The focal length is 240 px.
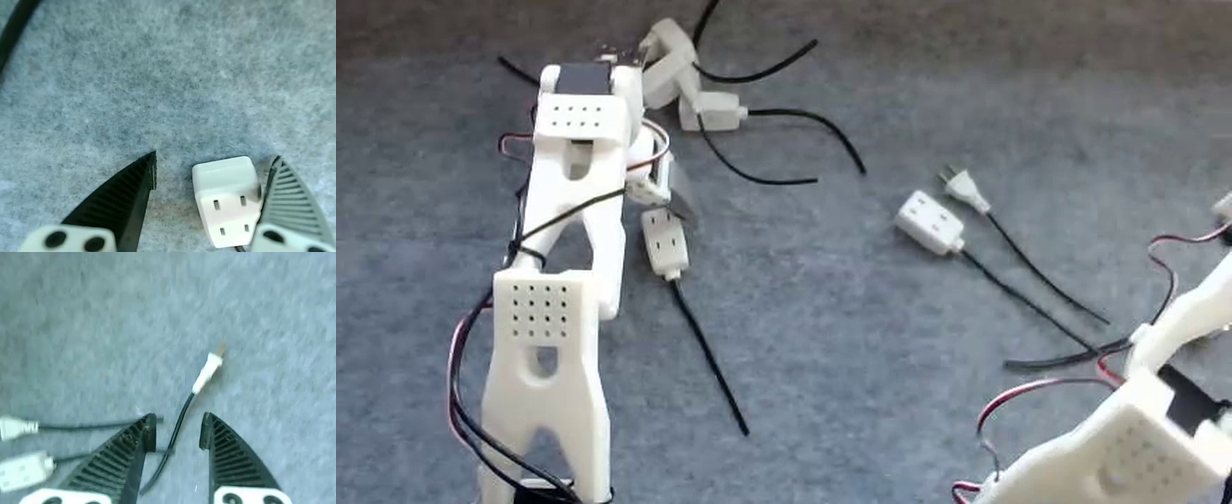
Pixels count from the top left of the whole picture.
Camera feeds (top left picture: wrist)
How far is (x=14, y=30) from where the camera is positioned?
0.299ft

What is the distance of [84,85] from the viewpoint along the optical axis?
0.103 metres

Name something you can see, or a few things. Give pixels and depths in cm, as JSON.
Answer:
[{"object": "white outlet socket", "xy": [228, 202], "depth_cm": 10.7}]

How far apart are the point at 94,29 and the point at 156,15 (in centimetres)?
2.5

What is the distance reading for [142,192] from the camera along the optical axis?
0.102 meters

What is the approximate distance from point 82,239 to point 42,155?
6.5 centimetres

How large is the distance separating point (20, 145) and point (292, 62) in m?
0.131

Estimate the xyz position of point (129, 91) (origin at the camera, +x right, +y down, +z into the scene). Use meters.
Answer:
(-0.017, -0.015, 0.104)

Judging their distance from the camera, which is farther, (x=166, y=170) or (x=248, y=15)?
(x=166, y=170)

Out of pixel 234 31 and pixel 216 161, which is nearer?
pixel 234 31

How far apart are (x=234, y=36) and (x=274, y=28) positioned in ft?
0.050

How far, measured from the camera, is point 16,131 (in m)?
0.115

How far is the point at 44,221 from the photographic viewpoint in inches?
5.66

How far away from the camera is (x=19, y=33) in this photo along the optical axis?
93mm

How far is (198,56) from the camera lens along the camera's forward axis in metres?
0.096

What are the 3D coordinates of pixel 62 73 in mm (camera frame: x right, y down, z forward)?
(-45, -23, 101)

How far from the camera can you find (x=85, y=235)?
73 millimetres
